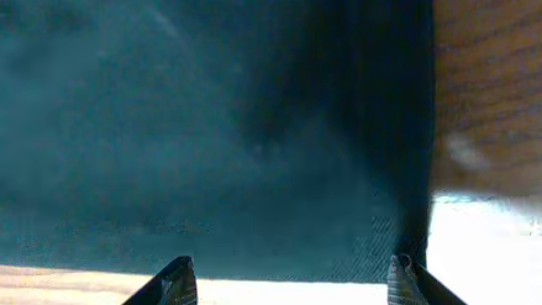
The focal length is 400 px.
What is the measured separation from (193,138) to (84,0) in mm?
55

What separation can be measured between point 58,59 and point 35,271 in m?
0.12

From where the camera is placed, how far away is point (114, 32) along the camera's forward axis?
0.13m

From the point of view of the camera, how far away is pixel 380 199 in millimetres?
113

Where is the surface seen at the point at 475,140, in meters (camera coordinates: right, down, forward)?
(0.051, -0.003, 0.097)

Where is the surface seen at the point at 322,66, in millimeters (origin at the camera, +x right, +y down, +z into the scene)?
(14, -23, 105)

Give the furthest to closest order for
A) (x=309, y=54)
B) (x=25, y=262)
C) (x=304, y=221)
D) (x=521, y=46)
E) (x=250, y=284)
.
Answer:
(x=25, y=262), (x=250, y=284), (x=304, y=221), (x=309, y=54), (x=521, y=46)

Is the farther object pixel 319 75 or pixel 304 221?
pixel 304 221

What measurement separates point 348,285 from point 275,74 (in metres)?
0.07

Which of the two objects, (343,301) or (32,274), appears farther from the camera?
(32,274)

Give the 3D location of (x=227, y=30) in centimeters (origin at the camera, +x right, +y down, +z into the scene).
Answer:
(-1.2, -3.4, 11.2)

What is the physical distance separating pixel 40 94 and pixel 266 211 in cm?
9.8

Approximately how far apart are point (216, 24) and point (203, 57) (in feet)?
0.04

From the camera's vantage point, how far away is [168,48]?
123mm

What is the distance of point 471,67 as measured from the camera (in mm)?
91

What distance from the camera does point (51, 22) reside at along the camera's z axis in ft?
0.45

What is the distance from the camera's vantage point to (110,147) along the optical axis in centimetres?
15.1

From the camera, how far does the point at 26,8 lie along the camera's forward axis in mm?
139

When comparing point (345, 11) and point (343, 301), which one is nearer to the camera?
point (345, 11)

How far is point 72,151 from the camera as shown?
0.16 m

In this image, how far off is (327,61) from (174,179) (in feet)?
0.23

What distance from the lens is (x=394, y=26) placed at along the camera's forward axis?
0.307 ft

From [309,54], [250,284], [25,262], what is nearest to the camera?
[309,54]
